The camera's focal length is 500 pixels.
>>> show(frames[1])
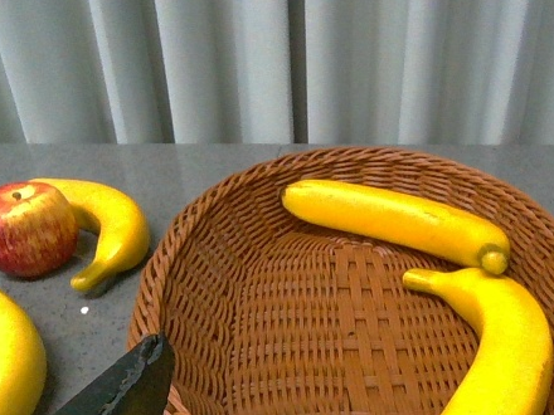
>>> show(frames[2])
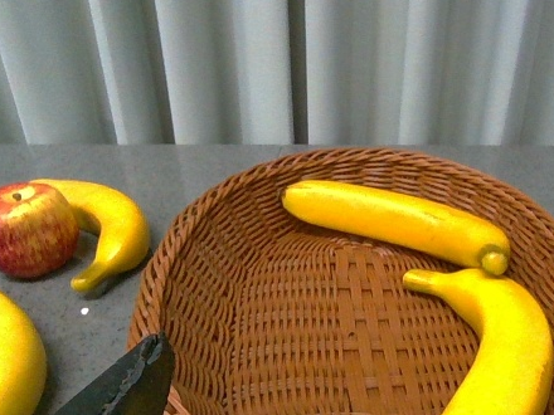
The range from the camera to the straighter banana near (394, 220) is 0.374 m.
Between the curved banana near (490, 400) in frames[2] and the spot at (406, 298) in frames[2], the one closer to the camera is the curved banana near (490, 400) in frames[2].
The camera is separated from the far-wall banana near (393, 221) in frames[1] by 0.375 m.
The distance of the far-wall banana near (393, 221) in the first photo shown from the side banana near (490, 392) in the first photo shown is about 0.170 m.
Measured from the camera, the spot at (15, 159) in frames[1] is 0.641 m away.
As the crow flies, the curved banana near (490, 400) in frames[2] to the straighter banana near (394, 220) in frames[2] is 0.174 m.
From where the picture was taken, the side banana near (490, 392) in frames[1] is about 0.223 m away.
